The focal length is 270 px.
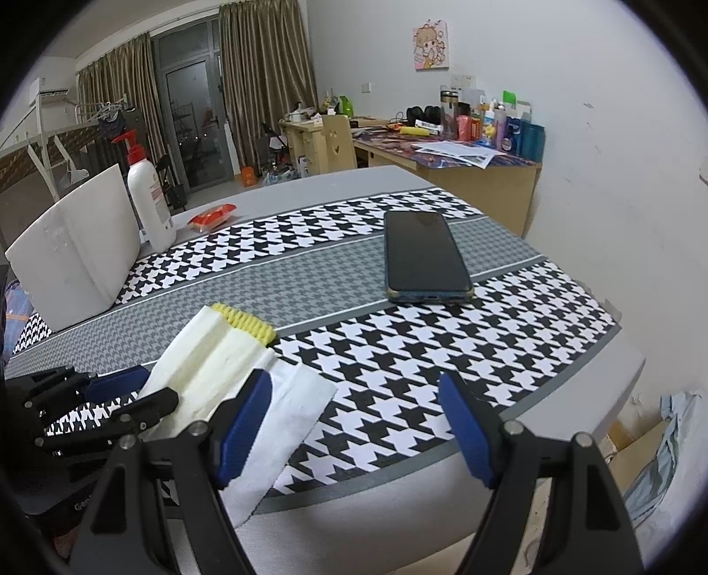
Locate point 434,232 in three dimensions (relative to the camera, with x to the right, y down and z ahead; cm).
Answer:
(8.9, -7.7, 28.6)

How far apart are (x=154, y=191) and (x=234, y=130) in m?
3.483

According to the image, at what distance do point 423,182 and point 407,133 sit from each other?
67.0 centimetres

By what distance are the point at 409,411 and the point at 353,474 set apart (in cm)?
5.2

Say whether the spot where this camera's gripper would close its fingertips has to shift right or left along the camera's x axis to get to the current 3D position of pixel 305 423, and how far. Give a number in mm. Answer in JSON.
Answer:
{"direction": "left", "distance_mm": 31}

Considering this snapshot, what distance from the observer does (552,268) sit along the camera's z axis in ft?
0.825

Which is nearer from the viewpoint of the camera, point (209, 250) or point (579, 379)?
point (579, 379)

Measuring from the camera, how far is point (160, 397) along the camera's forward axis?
13.2cm

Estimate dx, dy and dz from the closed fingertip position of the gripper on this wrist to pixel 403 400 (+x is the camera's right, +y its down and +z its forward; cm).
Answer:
(3.0, 2.5, 3.1)

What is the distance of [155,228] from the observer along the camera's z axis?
1.014ft

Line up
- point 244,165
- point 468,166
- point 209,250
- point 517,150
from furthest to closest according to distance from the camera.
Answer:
point 244,165, point 517,150, point 468,166, point 209,250

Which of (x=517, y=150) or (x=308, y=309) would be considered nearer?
(x=308, y=309)

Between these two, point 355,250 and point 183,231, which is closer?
point 355,250

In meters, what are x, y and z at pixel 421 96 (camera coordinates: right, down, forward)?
(0.383, -1.175, 1.191)

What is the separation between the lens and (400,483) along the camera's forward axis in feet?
0.397

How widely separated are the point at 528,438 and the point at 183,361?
203 mm

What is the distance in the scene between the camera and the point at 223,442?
6.7 centimetres

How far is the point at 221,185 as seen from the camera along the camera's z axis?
323.0cm

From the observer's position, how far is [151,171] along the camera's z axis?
274 millimetres

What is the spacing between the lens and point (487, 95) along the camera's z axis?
2.612 feet

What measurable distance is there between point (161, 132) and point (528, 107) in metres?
3.936

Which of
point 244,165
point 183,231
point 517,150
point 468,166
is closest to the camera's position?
point 183,231

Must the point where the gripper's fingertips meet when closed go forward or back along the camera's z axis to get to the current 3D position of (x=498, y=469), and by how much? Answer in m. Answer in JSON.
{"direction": "back", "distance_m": 0.071}

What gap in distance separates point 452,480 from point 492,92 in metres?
1.275

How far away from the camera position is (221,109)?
2.643m

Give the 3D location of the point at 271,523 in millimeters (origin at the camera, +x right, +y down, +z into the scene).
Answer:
(-45, 119, 104)

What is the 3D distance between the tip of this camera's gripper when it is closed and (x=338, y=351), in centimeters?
6.4
